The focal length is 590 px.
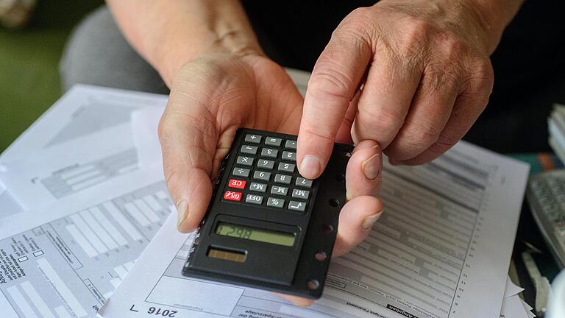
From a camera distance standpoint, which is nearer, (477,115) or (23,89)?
(477,115)

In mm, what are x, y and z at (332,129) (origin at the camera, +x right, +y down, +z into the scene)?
(41, -24, 483)

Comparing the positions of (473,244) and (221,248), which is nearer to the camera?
(221,248)

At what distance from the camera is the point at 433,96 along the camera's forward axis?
0.50 metres

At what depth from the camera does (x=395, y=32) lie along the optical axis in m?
0.51

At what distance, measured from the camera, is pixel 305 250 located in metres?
0.45

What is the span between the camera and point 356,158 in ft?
1.56

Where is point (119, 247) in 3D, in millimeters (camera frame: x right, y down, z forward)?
(-150, 82, 542)

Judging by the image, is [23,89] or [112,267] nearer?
[112,267]

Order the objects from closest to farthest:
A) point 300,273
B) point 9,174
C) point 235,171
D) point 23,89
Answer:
point 300,273 < point 235,171 < point 9,174 < point 23,89

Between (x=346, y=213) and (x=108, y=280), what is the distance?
21 centimetres

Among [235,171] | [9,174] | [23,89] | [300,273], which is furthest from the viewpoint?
[23,89]

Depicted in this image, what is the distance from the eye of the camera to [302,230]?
1.52ft

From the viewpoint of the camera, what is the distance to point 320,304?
0.48 meters

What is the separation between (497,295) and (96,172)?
16.7 inches

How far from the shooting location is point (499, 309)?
51 centimetres

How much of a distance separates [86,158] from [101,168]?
0.09 feet

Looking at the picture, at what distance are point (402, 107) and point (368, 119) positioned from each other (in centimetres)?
3

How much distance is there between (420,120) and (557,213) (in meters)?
0.23

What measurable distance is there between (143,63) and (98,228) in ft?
1.19

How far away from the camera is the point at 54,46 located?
1.33 meters

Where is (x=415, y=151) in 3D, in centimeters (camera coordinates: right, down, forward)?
(12, -1, 54)

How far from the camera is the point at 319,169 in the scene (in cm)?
49
